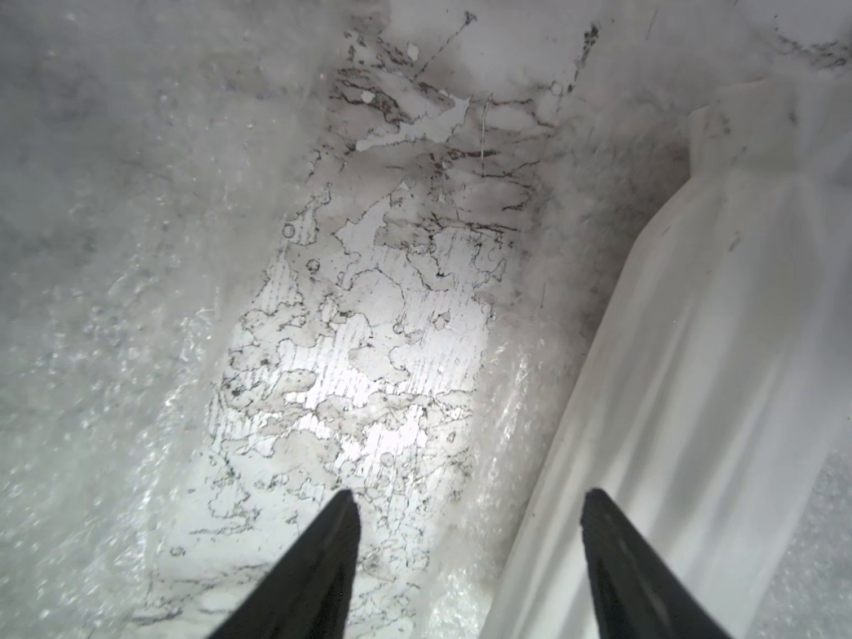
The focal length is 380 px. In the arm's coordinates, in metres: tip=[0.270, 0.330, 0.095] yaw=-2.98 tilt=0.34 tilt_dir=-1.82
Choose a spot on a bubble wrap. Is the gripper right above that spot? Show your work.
Bubble wrap: at (507, 406)
Going straight down, the gripper lands at: (450, 389)
Gap right in the picture: about 0.028 m
Gap up in the picture: about -0.009 m
Picture right, in the arm's axes = (cos(yaw), sin(yaw)) = (cos(-2.98), sin(-2.98)) = (-0.987, -0.161)
Picture up, in the arm's axes = (-sin(yaw), cos(yaw)) = (0.161, -0.987)
Move = gap right * picture right + gap up * picture up = 0.028 * (-0.987, -0.161) + (-0.009) * (0.161, -0.987) = (-0.029, 0.004) m
New position = tip + move = (0.270, 0.330) + (-0.029, 0.004) = (0.241, 0.334) m
Distance to move = sqrt((-0.029)^2 + 0.004^2) = 0.029 m
Lined up (within 0.02 m)? 0.029 >= 0.02, so no
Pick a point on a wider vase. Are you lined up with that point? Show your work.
Wider vase: at (707, 354)
Going straight down, the gripper lands at: (450, 389)
Gap right in the picture: about 0.074 m
Gap up in the picture: about 0.032 m
Picture right, in the arm's axes = (cos(yaw), sin(yaw)) = (cos(-2.98), sin(-2.98)) = (-0.987, -0.161)
Picture up, in the arm's axes = (-sin(yaw), cos(yaw)) = (0.161, -0.987)
Move = gap right * picture right + gap up * picture up = 0.074 * (-0.987, -0.161) + 0.032 * (0.161, -0.987) = (-0.068, -0.043) m
New position = tip + move = (0.270, 0.330) + (-0.068, -0.043) = (0.202, 0.287) m
Distance to move = sqrt((-0.068)^2 + (-0.043)^2) = 0.080 m
Lined up (within 0.02 m)? 0.080 >= 0.02, so no
